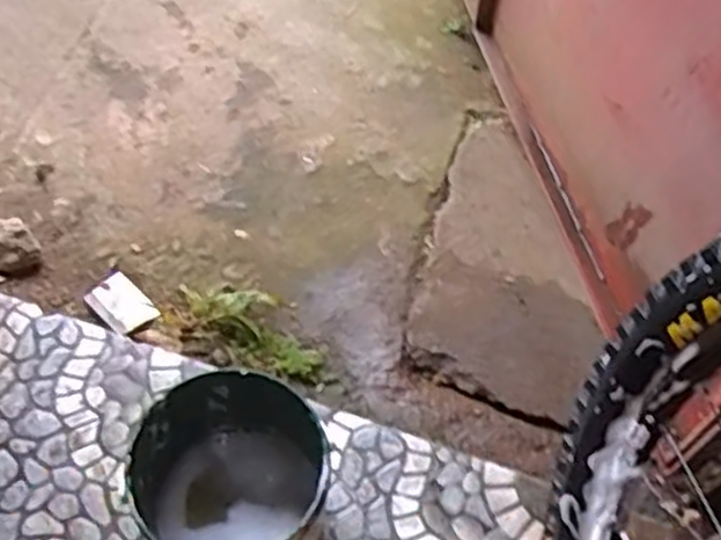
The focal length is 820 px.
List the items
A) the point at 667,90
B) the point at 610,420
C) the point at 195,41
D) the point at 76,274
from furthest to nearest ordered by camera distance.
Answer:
the point at 195,41 > the point at 76,274 > the point at 667,90 > the point at 610,420

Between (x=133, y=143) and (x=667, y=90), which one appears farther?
(x=133, y=143)

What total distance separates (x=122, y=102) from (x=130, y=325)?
40.0cm

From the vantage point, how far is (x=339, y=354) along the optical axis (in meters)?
1.026

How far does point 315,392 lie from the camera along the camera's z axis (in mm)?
987

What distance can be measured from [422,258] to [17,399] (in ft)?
1.738

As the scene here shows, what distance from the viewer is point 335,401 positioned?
0.986m

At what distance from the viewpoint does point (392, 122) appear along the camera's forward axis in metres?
1.251

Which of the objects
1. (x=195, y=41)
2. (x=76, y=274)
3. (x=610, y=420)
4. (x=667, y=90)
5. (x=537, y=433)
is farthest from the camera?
(x=195, y=41)

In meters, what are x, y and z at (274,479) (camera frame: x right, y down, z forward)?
(-0.088, 0.214, 0.839)

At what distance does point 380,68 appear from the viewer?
1.322 m

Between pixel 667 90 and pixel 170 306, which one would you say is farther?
pixel 170 306

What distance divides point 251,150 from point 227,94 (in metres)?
0.129

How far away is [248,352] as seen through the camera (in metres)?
1.014

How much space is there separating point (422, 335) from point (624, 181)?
1.003 feet

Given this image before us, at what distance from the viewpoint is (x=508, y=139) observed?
122.6 cm

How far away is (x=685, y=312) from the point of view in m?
0.565

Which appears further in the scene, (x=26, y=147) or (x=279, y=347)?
(x=26, y=147)

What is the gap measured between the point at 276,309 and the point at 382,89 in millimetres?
437

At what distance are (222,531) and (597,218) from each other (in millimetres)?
575

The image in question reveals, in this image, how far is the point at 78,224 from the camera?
1.123 metres

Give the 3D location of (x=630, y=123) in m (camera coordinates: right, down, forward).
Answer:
(0.288, -0.157, 0.876)

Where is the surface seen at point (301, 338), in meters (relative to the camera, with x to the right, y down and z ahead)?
(-0.075, 0.087, 1.035)
